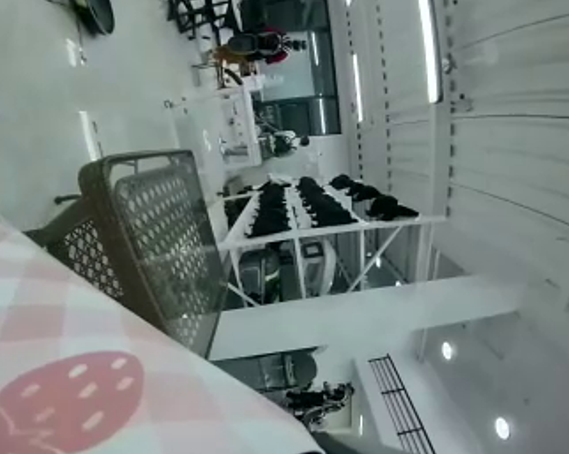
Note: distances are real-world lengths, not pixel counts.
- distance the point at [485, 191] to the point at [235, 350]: 237.5 cm
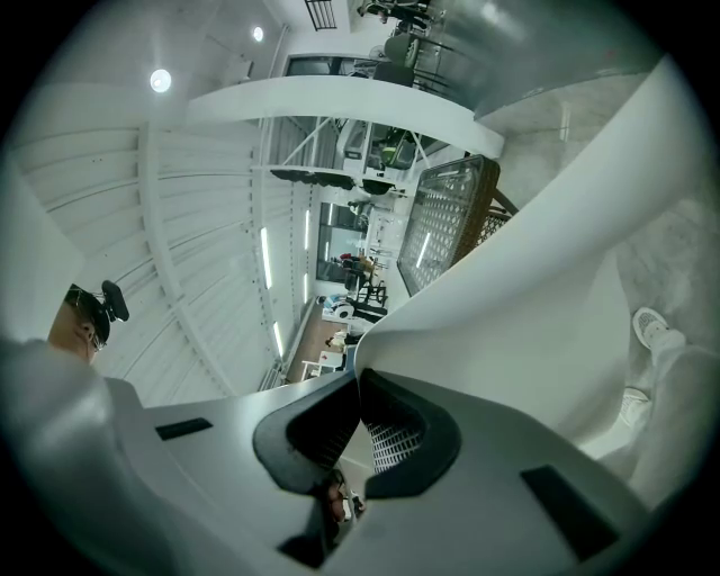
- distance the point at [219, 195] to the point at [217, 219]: 30.8 cm
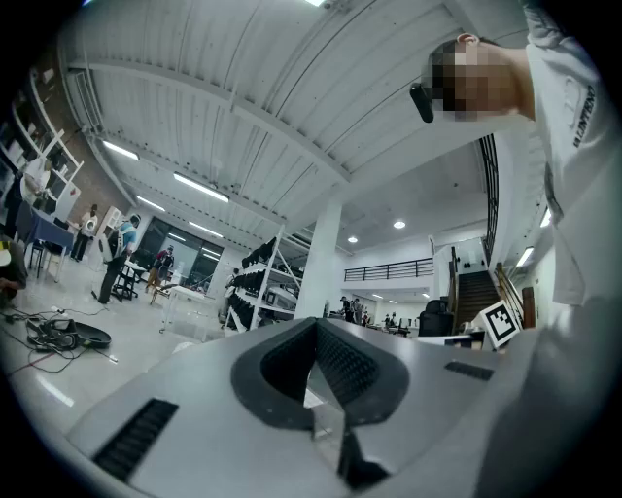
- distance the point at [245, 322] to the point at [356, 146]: 229.6 cm
